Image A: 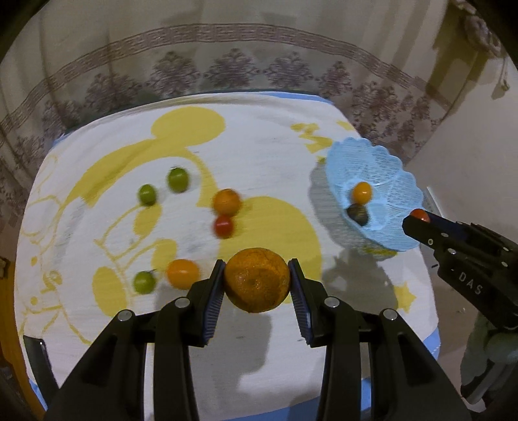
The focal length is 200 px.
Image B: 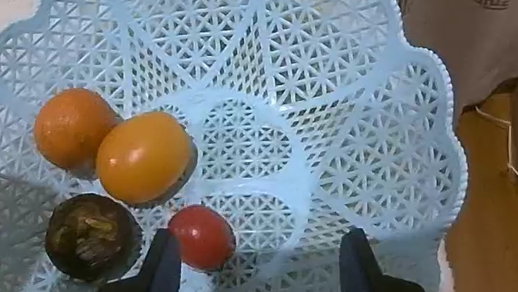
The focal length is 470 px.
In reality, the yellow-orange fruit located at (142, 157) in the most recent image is 44 millimetres wide.
